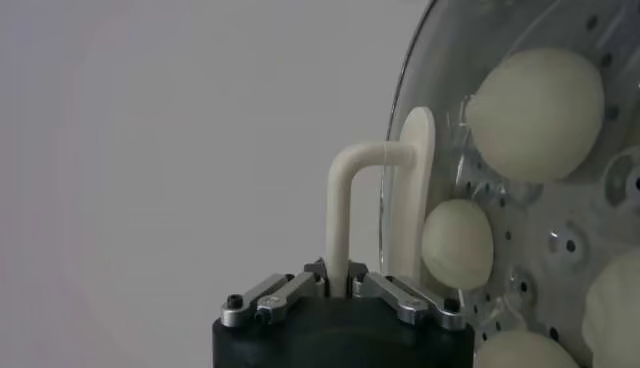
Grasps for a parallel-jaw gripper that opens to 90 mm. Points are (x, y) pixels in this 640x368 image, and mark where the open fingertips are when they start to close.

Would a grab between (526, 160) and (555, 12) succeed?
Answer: No

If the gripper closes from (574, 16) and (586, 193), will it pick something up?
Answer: No

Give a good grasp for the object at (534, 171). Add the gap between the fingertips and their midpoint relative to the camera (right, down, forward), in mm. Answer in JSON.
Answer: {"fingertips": [[533, 43], [536, 195]], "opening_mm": 89, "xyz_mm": [124, -39, 189]}

